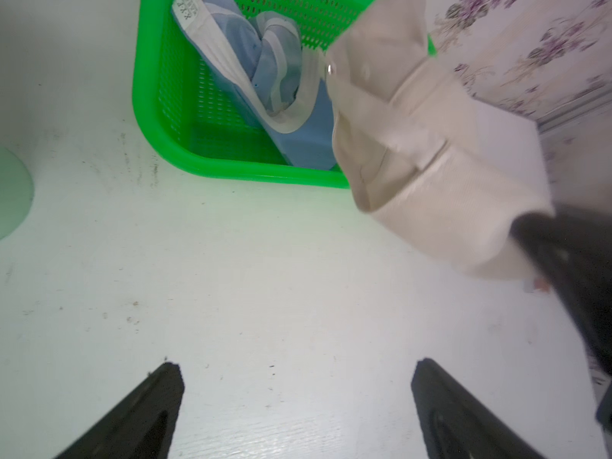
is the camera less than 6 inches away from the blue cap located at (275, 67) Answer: No.
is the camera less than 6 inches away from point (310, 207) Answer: No.
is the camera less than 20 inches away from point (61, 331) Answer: Yes.
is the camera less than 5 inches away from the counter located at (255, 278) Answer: No.
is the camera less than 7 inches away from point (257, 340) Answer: No.
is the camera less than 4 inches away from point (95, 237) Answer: No.
